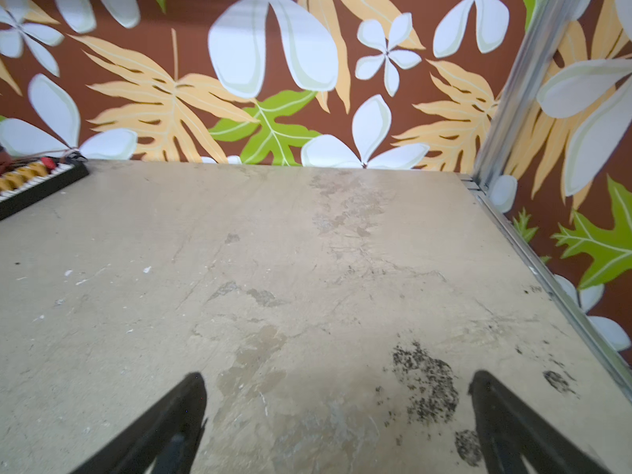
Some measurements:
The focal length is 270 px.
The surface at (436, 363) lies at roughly 20.7 cm from the camera.
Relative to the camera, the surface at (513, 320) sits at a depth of 23.5 cm.
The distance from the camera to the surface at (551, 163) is 33.9 cm.
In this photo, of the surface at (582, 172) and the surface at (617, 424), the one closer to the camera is the surface at (617, 424).
